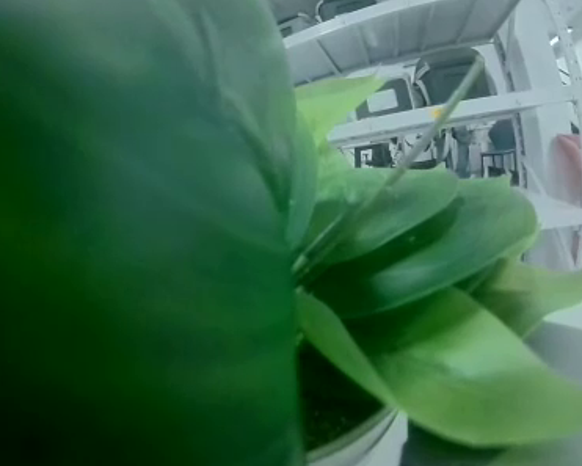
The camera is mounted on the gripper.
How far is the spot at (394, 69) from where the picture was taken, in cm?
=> Around 80.3 cm.
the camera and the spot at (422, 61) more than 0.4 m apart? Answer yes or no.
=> Yes
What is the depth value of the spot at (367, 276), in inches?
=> The depth is 4.2 in.
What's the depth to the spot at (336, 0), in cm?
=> I'd estimate 72.2 cm.
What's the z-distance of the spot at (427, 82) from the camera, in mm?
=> That's 760 mm.
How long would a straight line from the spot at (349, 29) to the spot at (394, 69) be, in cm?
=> That's roughly 24.9 cm.
